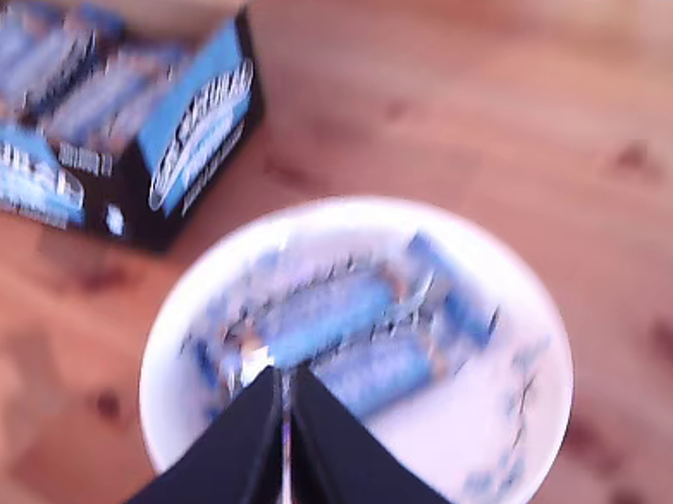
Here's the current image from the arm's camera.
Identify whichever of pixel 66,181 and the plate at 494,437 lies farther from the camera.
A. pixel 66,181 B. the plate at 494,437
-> A
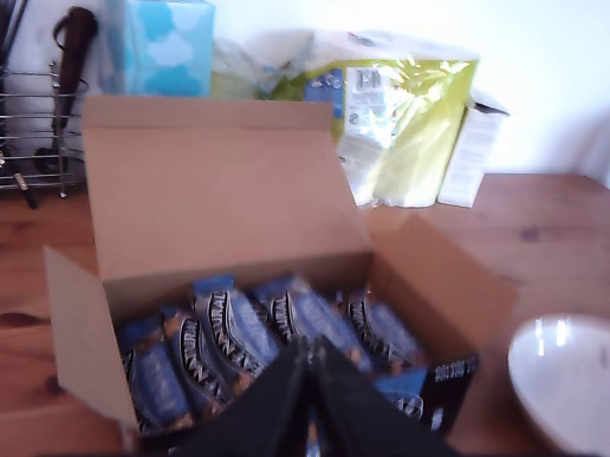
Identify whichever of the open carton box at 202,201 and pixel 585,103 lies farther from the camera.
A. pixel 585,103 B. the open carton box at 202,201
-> A
